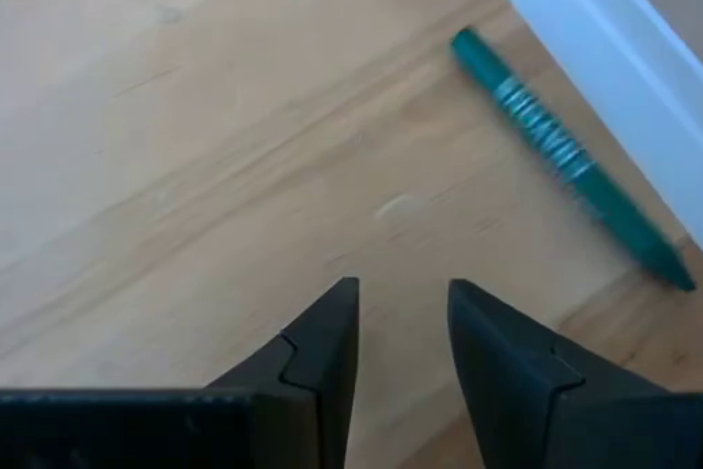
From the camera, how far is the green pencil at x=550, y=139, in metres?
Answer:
0.117 m
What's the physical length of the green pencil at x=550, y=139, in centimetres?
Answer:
9.0 cm
